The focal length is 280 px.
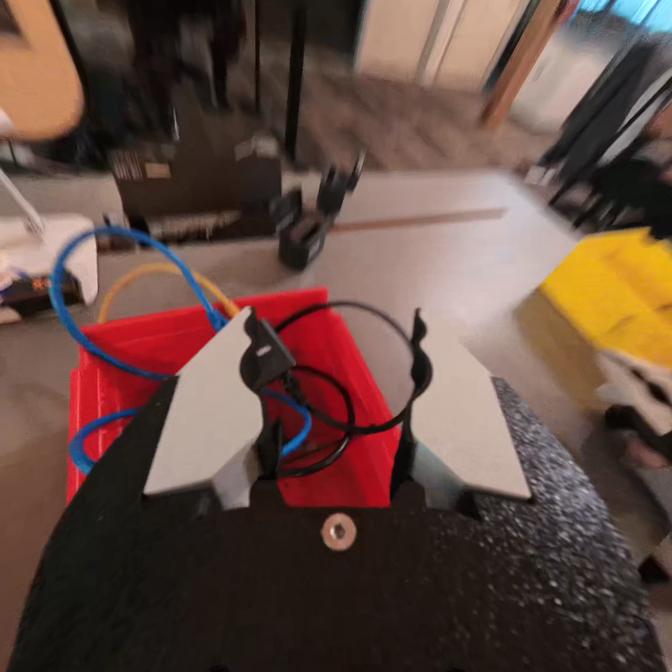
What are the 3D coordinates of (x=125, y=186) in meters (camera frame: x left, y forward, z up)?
(0.315, 0.423, 0.225)

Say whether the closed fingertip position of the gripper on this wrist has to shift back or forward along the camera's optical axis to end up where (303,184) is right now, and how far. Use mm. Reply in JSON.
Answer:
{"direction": "forward", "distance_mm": 418}

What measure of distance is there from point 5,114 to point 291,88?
1908mm

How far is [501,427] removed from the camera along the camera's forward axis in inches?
2.89

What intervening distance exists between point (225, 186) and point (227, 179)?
0.040 feet

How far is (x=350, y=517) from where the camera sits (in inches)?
2.04

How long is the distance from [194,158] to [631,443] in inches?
29.28

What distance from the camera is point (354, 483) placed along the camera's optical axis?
291 mm

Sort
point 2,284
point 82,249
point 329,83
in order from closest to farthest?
1. point 2,284
2. point 82,249
3. point 329,83

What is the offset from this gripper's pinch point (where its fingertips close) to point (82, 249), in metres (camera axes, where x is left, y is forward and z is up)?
(0.330, 0.215, 0.098)

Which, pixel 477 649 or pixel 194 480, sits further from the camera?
pixel 194 480

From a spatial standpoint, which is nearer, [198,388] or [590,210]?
[198,388]

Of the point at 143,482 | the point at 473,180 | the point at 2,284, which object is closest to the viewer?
the point at 143,482

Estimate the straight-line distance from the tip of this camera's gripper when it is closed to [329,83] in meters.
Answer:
3.648

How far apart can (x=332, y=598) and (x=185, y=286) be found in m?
0.405

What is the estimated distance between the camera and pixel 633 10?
312.9 centimetres

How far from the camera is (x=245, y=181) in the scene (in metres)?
0.486

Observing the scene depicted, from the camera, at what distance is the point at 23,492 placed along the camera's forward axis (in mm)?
234

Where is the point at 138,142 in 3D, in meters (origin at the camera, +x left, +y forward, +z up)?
(1.118, 1.595, 1.092)

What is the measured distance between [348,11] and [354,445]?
4394 mm

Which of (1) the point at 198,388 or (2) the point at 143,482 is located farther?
(1) the point at 198,388

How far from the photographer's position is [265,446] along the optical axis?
0.072 metres

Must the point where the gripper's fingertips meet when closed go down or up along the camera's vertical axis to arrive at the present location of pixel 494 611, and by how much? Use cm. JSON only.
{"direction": "down", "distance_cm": 5.5}

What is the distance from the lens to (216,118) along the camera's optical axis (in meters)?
1.949

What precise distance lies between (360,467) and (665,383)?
353mm

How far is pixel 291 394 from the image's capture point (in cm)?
24.1

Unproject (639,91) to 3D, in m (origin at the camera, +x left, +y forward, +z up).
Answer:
(-1.594, 1.478, 1.280)
